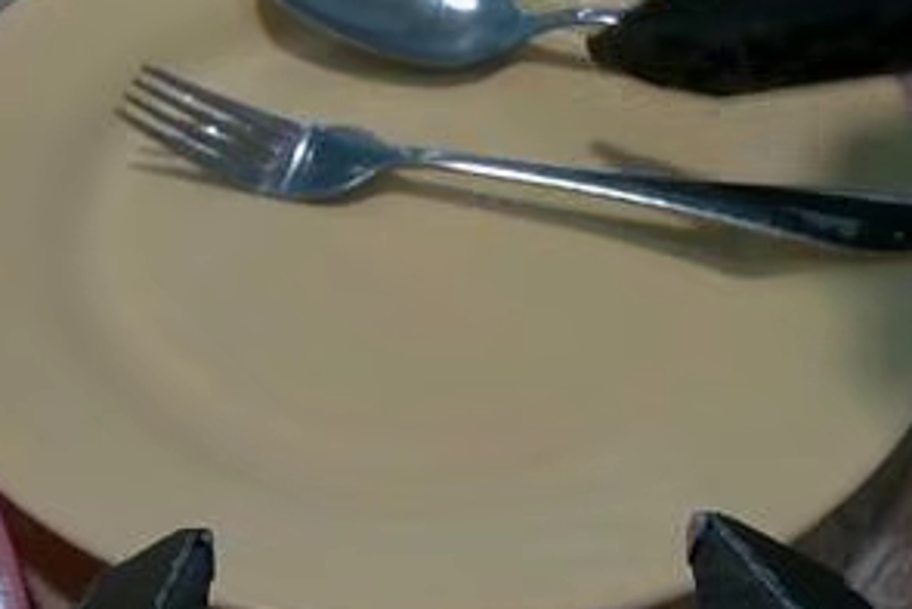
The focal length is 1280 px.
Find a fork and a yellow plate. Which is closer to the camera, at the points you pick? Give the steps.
Fork: at (267, 153), depth ≈ 29.1 cm
Yellow plate: at (443, 409), depth ≈ 24.8 cm
Compare the depths: 24.8 < 29.1
Closer: yellow plate
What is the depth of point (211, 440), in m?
0.239
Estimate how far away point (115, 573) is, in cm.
10.1
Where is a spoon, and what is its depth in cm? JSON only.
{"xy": [425, 7], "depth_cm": 30.9}
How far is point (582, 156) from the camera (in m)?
0.291
